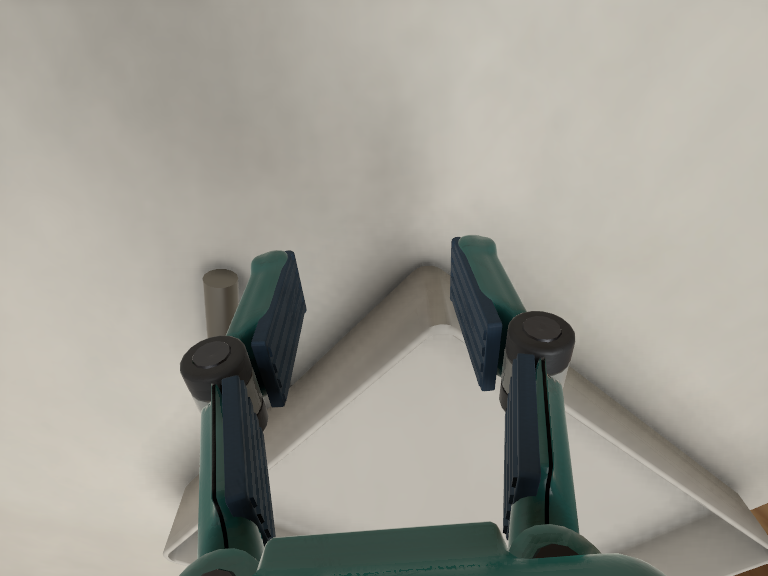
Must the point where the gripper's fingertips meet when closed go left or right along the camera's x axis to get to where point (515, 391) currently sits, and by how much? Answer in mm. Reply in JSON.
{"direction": "right", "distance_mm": 29}

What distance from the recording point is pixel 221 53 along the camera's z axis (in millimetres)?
161

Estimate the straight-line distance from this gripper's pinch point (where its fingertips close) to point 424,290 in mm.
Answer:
65

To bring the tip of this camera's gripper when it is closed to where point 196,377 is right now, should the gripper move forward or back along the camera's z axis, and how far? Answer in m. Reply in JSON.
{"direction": "back", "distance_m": 0.041}

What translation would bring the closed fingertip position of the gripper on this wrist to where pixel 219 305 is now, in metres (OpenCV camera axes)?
(-0.076, 0.005, 0.072)

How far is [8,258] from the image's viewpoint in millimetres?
207

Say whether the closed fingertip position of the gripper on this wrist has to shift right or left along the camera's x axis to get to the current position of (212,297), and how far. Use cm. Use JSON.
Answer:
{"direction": "left", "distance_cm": 7.8}

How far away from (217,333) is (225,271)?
0.104ft

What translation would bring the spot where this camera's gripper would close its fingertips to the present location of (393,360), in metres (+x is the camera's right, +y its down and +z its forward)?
(0.006, 0.028, 0.051)

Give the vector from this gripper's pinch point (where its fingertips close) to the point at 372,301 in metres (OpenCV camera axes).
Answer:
(-0.004, 0.004, 0.094)

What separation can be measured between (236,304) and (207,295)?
0.048 feet

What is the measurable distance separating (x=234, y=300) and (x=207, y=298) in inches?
0.48

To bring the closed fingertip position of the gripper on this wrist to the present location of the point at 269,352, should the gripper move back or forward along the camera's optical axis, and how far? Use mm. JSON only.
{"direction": "back", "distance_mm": 29}

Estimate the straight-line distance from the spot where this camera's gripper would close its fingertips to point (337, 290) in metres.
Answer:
0.092

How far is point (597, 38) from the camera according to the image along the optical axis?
0.534ft

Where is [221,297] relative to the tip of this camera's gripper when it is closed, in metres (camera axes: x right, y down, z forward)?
(-0.074, 0.002, 0.070)

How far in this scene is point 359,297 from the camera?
229mm

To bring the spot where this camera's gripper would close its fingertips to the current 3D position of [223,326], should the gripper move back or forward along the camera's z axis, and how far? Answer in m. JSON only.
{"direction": "forward", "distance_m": 0.080}

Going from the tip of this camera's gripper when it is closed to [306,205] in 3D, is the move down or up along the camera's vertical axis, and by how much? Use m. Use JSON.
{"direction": "up", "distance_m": 0.040}

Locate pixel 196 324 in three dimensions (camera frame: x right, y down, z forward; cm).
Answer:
(-10.1, 2.0, 23.5)
